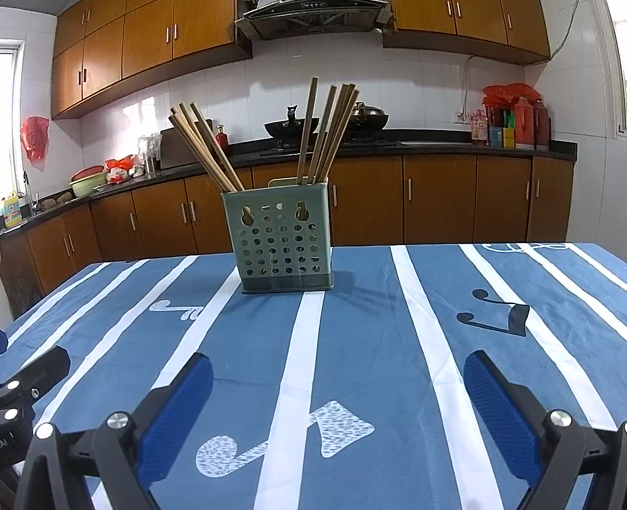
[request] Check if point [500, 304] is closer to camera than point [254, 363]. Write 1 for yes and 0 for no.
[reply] 0
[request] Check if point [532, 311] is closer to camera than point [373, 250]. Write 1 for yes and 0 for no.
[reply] 1
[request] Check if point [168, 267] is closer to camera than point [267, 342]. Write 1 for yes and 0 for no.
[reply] 0
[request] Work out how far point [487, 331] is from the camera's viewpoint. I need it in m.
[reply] 0.281 m
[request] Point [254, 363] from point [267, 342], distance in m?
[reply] 0.035 m
